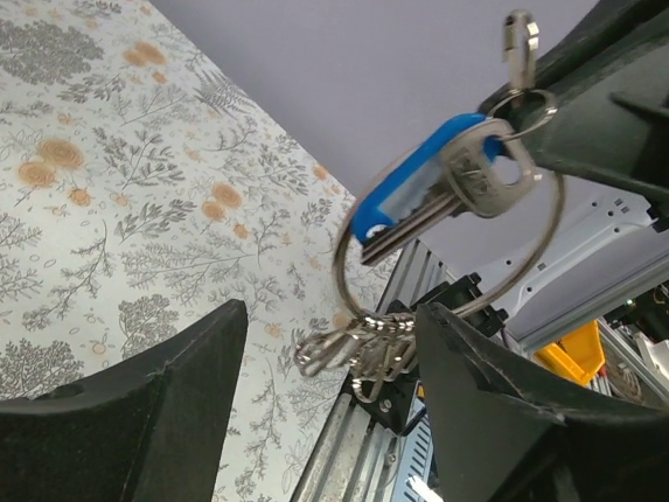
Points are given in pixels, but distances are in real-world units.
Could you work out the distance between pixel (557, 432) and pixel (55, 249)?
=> 41.4 centimetres
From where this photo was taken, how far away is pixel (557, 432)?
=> 5.7 centimetres
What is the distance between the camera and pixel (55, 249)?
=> 37.7 centimetres
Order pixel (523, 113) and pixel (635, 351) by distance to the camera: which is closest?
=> pixel (523, 113)
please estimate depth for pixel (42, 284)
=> 35.3 centimetres
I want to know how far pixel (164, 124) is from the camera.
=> 56.9 centimetres
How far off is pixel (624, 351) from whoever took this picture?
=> 115.2 centimetres
